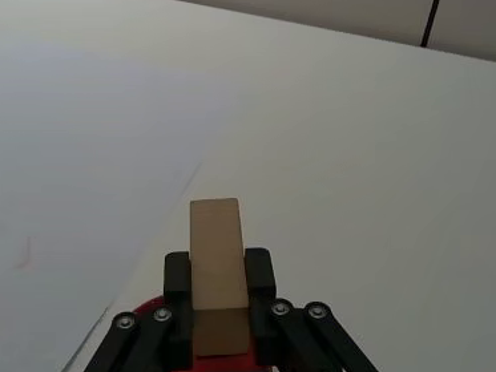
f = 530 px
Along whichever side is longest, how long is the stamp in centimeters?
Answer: 5.2
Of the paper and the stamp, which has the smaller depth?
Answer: stamp
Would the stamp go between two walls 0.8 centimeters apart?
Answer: Nope.
